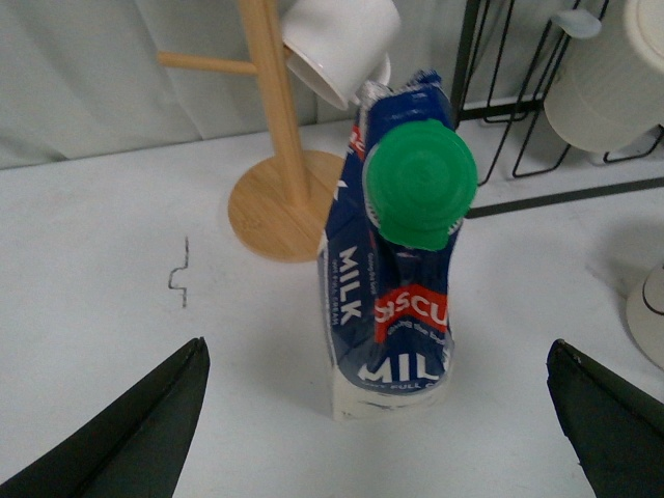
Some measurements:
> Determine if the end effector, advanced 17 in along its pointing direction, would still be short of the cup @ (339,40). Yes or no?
no
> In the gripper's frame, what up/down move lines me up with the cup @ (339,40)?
up: 2.2 in
